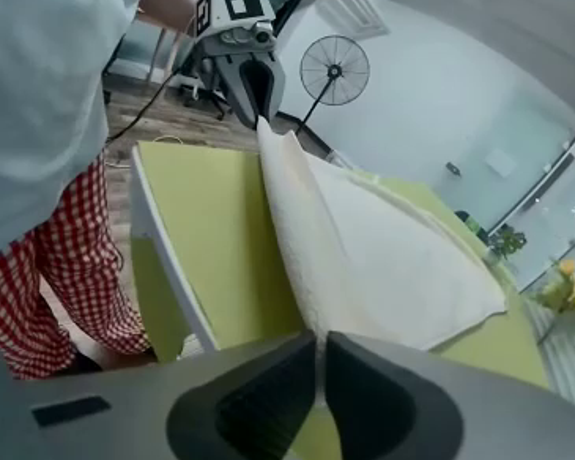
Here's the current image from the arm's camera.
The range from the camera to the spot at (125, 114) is 1.6m.
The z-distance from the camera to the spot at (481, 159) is 2.0m.
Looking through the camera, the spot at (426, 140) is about 2.4m away.
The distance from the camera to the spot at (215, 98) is 2.5m.
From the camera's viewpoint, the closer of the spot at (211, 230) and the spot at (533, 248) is the spot at (211, 230).
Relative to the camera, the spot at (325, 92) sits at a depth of 2.5m.
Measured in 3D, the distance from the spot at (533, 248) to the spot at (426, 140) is 2.1m.
